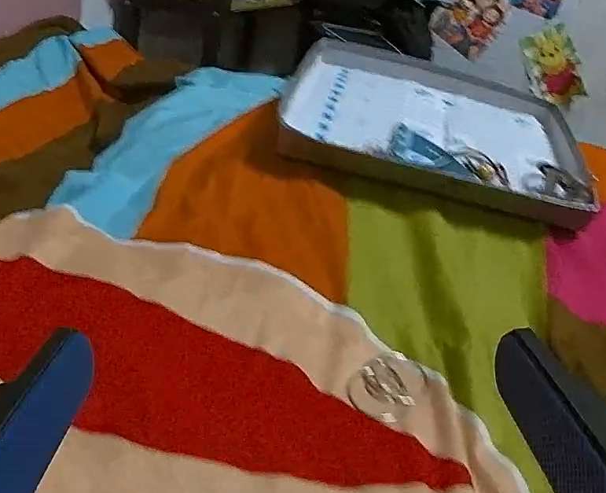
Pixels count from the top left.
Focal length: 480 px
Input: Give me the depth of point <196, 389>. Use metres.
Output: 0.288 metres.
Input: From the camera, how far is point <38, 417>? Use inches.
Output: Somewhere near 3.2 inches.
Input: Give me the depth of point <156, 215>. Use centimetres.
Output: It's roughly 43.8 centimetres from the lens.
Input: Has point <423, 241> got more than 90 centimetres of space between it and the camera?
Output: No
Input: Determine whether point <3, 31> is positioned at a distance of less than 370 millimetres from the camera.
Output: No
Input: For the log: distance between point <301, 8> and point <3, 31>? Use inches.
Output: It comes to 50.0 inches.
